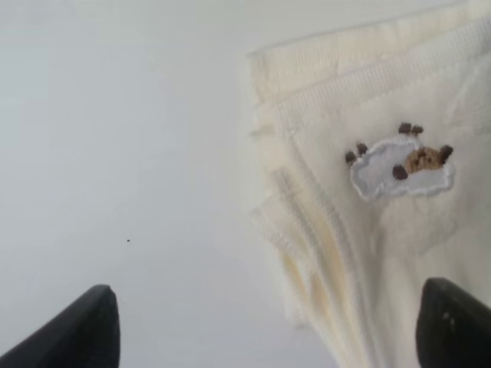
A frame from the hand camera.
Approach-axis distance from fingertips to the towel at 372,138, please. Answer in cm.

Approx. 11.1 cm.

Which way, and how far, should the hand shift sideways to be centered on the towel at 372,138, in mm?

Roughly 56 mm right for the towel at 372,138.

